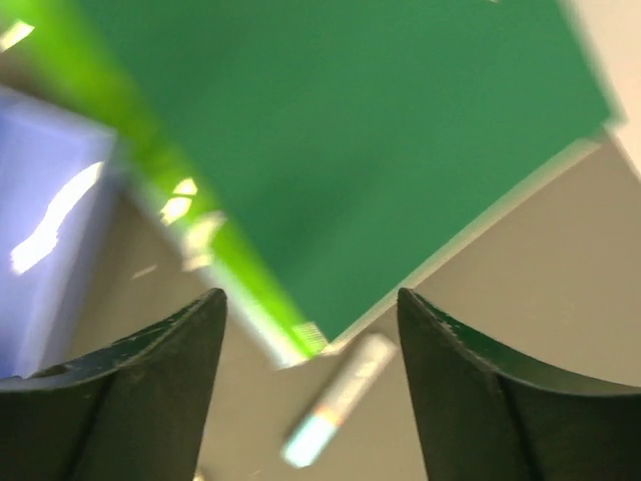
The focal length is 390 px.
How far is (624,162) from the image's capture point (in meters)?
0.40

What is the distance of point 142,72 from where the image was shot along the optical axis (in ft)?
0.75

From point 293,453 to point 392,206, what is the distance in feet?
0.66

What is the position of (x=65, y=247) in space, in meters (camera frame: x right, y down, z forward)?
(-0.124, 0.002, 0.189)

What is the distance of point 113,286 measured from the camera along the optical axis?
0.27m

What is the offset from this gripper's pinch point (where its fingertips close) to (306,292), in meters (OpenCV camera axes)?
(-0.006, 0.014, 0.126)

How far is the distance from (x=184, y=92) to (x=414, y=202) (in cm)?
16.6

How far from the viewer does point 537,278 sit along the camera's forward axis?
376 millimetres

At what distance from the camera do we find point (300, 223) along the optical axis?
10.51 inches

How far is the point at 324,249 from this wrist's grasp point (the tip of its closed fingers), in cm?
12.6

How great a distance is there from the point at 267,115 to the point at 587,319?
37.7 cm

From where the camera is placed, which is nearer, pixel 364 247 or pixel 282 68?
pixel 282 68

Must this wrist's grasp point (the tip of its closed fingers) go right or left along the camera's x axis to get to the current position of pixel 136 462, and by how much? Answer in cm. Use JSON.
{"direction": "left", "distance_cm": 3.2}

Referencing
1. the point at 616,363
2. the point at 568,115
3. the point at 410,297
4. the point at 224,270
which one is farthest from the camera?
the point at 616,363

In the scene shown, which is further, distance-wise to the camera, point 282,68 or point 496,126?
point 496,126

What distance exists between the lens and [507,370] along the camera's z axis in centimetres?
7.5

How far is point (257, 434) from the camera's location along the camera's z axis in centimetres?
30.8

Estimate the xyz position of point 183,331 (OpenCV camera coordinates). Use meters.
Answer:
(-0.035, 0.022, 0.101)

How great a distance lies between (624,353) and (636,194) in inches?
6.68

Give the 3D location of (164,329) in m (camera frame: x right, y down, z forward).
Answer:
(-0.040, 0.022, 0.100)

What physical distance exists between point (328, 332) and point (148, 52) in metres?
0.21

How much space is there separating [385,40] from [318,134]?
0.07 m

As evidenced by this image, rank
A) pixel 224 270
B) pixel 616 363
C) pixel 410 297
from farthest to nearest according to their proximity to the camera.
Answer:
pixel 616 363
pixel 224 270
pixel 410 297

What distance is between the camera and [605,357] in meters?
0.41

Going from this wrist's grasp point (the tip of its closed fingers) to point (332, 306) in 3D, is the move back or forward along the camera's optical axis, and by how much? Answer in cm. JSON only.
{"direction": "forward", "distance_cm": 13.0}

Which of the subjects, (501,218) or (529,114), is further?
(501,218)

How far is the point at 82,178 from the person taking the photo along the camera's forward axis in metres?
0.19
